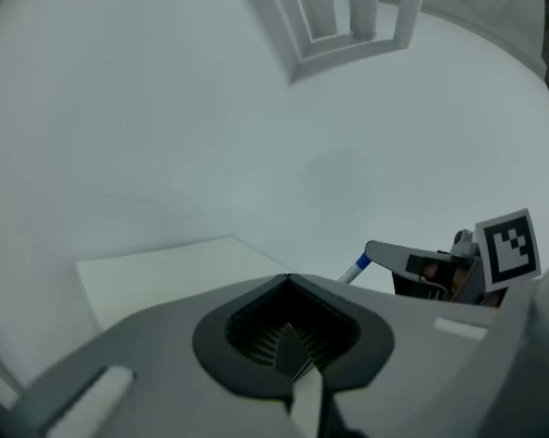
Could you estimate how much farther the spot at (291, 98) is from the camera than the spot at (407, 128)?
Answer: 184 millimetres
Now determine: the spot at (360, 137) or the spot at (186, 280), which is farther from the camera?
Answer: the spot at (360, 137)
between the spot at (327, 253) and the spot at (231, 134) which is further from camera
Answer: the spot at (327, 253)
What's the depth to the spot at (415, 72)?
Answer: 423 millimetres
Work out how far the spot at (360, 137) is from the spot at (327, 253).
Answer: 499 millimetres
